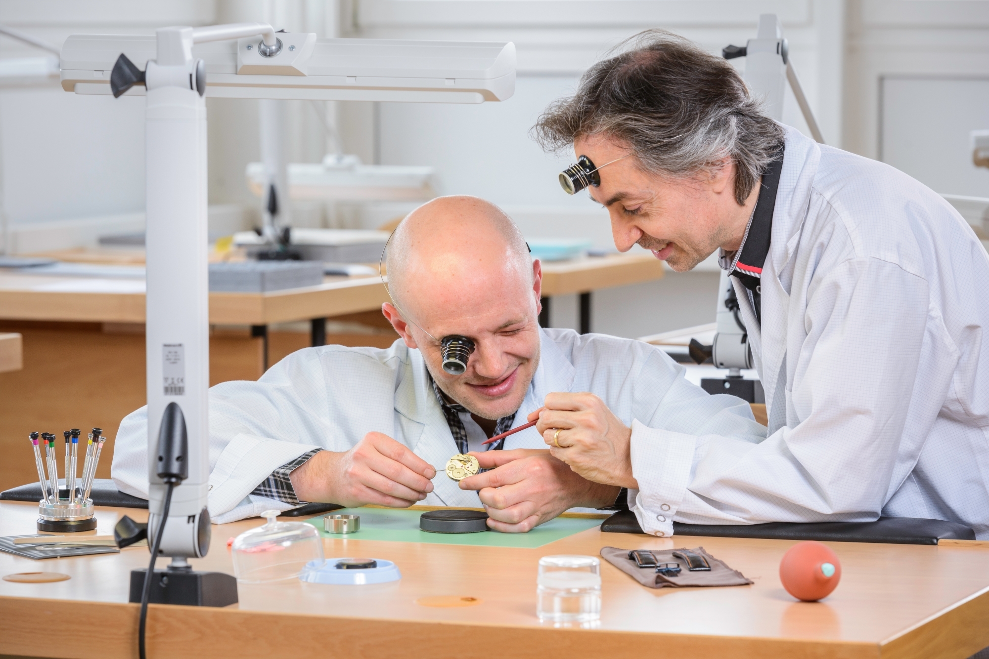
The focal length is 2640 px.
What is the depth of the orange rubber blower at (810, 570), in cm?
223.2
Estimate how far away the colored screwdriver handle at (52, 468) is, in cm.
252.3
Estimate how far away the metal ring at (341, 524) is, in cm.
250.4
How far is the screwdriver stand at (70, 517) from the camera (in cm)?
251.3
